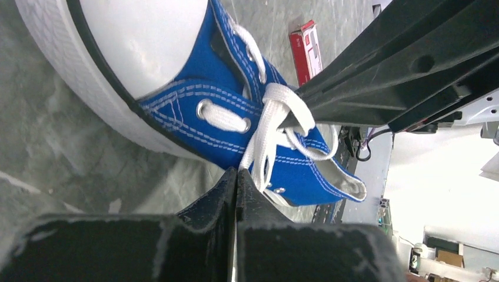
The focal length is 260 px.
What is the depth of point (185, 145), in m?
0.13
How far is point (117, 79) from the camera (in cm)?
9.3
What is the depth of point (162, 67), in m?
0.10
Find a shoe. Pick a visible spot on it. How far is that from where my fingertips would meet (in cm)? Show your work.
Where the fingertips would meet: at (238, 172), depth ≈ 14.9 cm
Shoe: at (169, 71), depth ≈ 10.0 cm
Forward = object depth − fingertip depth = 10.0 − 14.9 = -4.9 cm
Right of the fingertips ≈ -2.6 cm
Down from the fingertips ≈ -4.5 cm
Distance = √(forward² + right² + down²) = √((-4.9)² + (-2.6)² + (-4.5)²) = 7.1 cm
